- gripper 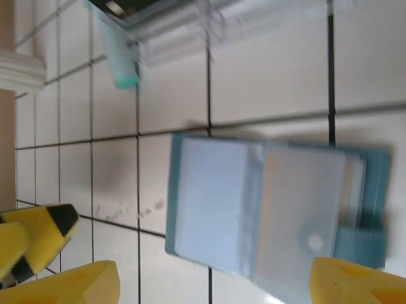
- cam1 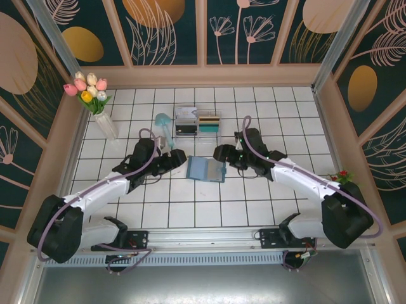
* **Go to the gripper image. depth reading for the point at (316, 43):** 18.9 cm
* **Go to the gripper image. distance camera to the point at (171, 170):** 24.8 cm
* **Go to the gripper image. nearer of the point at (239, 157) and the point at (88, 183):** the point at (239, 157)
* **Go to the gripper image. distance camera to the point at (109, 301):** 8.5 cm
